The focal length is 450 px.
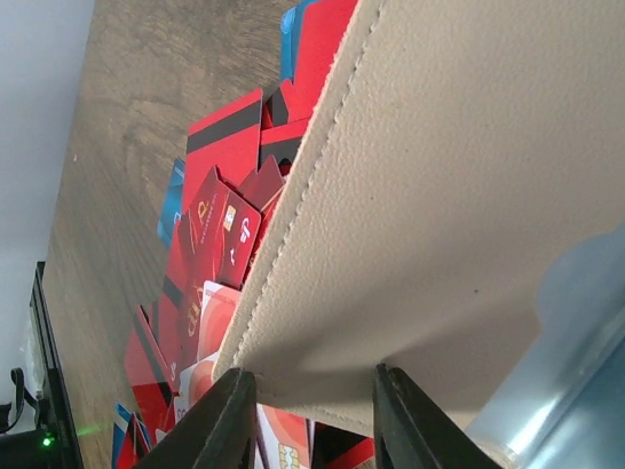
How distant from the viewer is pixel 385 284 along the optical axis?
83mm

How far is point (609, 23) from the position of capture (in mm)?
66

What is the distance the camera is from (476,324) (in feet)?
0.329

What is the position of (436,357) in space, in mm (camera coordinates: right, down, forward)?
(29, 28, 103)

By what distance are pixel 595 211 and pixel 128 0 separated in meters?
0.427

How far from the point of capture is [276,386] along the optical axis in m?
0.101

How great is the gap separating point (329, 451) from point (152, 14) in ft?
1.078

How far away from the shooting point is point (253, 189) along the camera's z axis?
0.630 feet

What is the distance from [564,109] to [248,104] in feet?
0.538

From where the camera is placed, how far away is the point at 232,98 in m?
0.232

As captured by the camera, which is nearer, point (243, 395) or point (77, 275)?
point (243, 395)

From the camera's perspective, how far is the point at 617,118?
72 mm

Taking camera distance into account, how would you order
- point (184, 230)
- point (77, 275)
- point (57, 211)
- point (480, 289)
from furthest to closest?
point (57, 211), point (77, 275), point (184, 230), point (480, 289)

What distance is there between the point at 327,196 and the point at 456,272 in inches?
1.12

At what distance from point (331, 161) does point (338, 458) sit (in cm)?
12.3

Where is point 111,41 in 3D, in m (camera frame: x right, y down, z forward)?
(-0.193, -0.185, 0.423)

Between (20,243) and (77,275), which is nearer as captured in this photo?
(77,275)

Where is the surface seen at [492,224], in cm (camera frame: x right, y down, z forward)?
(3.2, -0.2, 8.0)

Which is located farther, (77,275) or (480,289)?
(77,275)

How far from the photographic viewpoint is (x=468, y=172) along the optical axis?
0.075 metres

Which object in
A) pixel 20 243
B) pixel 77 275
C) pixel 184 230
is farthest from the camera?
pixel 20 243

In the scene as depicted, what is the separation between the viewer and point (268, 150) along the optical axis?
0.193m
